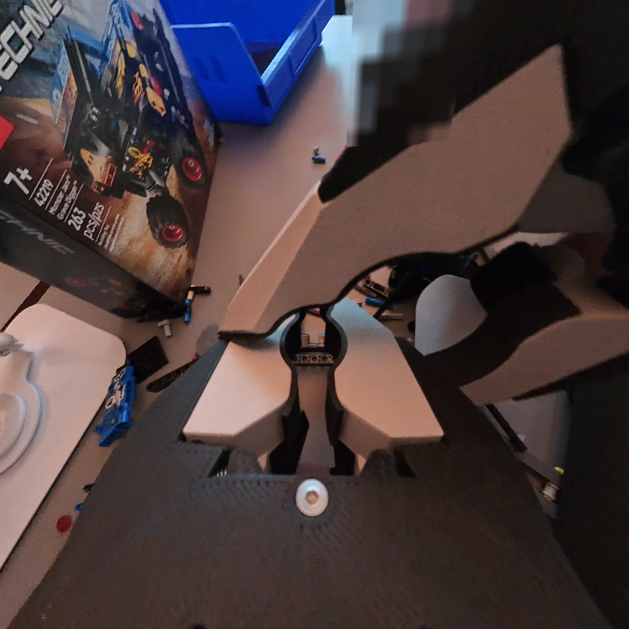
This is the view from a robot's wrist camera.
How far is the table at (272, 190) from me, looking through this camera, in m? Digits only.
0.302
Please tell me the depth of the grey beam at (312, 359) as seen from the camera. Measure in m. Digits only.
0.217
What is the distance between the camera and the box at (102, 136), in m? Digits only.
0.181
